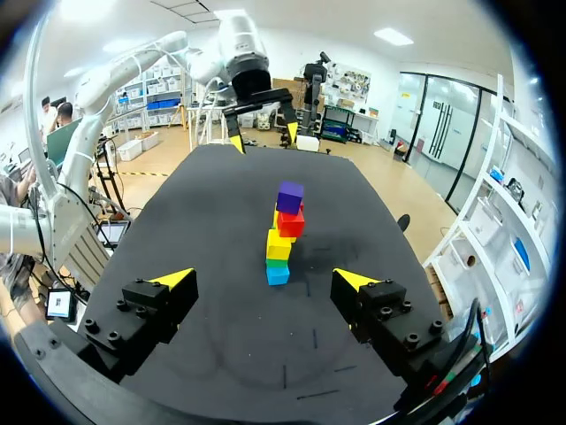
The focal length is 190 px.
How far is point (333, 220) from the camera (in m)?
0.431
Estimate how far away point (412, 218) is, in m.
1.783
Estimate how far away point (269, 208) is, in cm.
44.4
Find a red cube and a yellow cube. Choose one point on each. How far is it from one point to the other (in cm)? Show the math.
Red cube: pixel (289, 225), depth ≈ 24.0 cm
Yellow cube: pixel (278, 245), depth ≈ 24.3 cm
Difference across the image ≈ 3.1 cm
Depth difference = 24.3 − 24.0 = 0.3 cm
Straight-line distance = √(difference across the image² + depth difference²) = √(3.1² + 0.3²) = 3.1 cm
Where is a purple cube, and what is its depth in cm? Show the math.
Position in the image: (292, 192)
Opposite edges: (286, 213), (293, 182)
Size in the image = √((293 − 286)² + (213 − 182)²) = 32 px
True size ≈ 4.1 cm
Depth = focal length × true size ÷ size in the image = 190 × 4.1 ÷ 32 = 24.3 cm
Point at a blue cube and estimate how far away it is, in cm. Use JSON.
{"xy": [278, 274], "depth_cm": 27.0}
